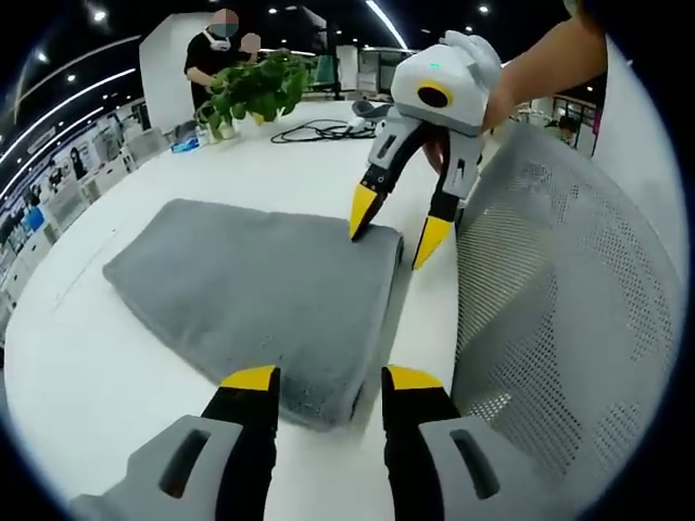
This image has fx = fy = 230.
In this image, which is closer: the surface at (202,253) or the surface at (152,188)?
surface at (202,253)
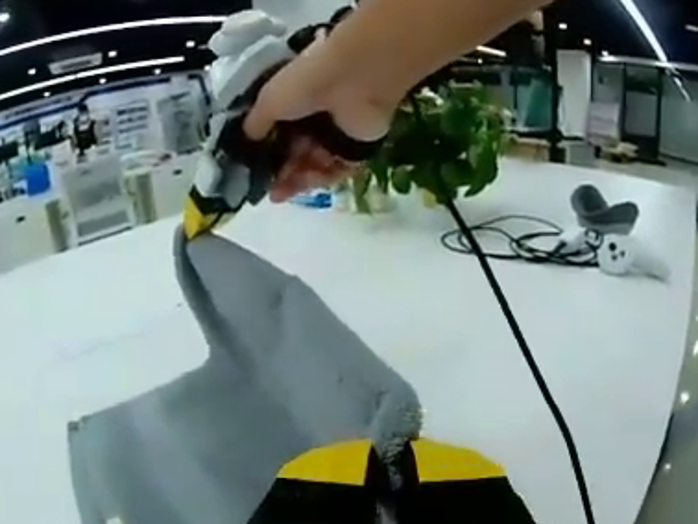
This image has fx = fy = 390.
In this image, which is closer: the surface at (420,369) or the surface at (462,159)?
surface at (420,369)
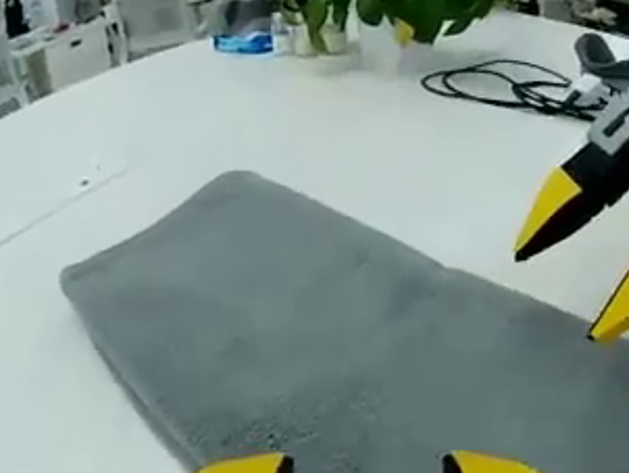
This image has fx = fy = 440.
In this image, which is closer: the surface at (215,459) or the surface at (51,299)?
surface at (215,459)
